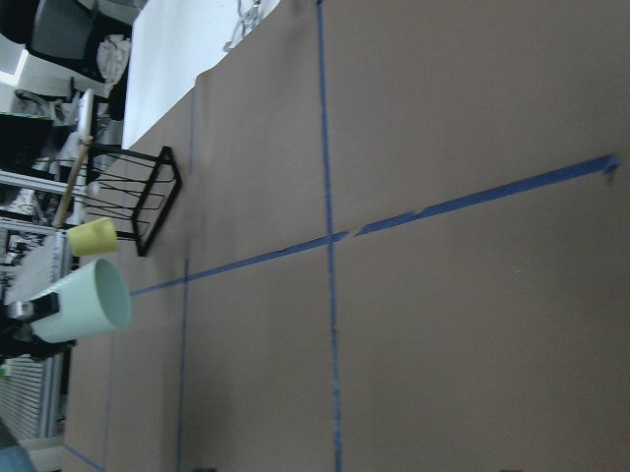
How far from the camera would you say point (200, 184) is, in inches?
33.5 in.
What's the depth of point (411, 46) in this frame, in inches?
19.2 in.
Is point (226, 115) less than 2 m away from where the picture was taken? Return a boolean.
True
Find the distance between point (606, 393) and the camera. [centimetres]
30.7 cm.
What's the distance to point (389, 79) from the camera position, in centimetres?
50.7 cm.
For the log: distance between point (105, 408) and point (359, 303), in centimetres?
88.6 cm.
